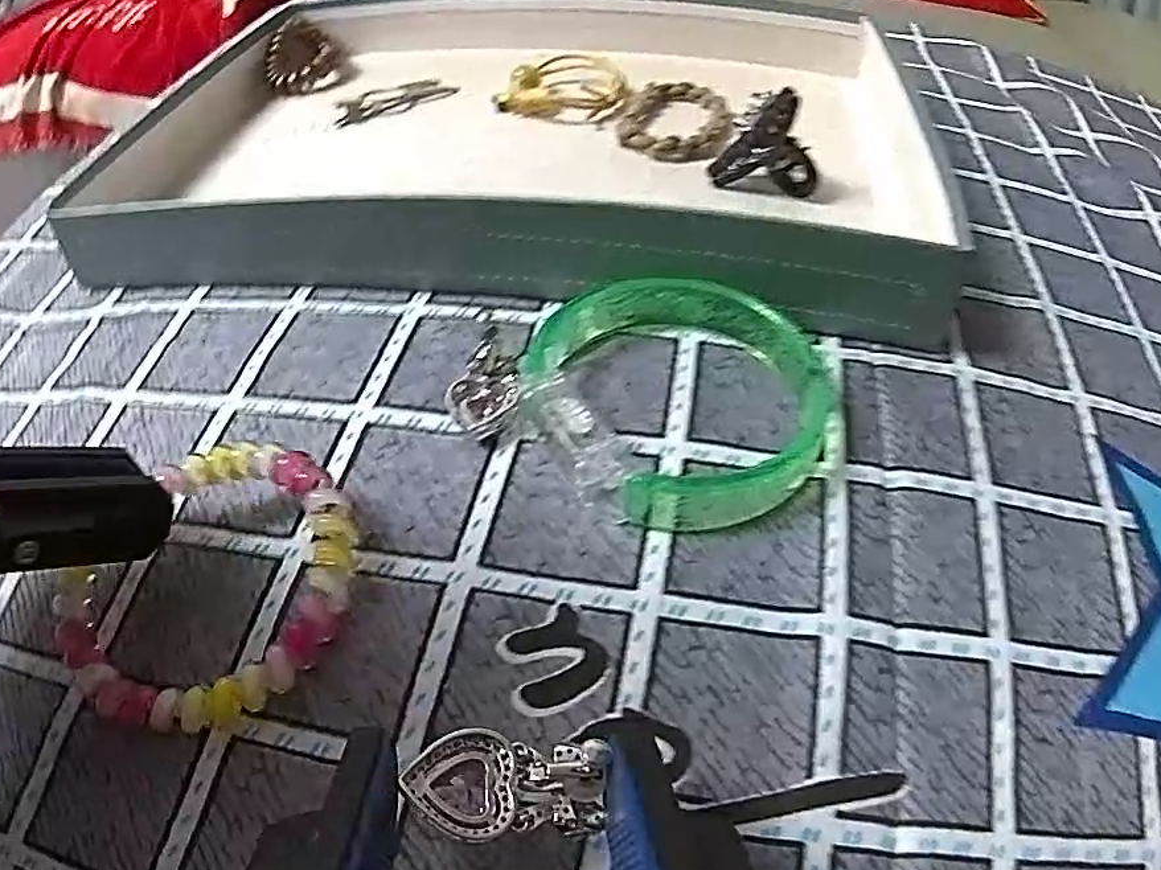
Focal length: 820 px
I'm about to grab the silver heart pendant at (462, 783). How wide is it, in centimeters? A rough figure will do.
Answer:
2 cm
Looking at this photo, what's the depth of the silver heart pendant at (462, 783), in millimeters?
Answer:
132 mm
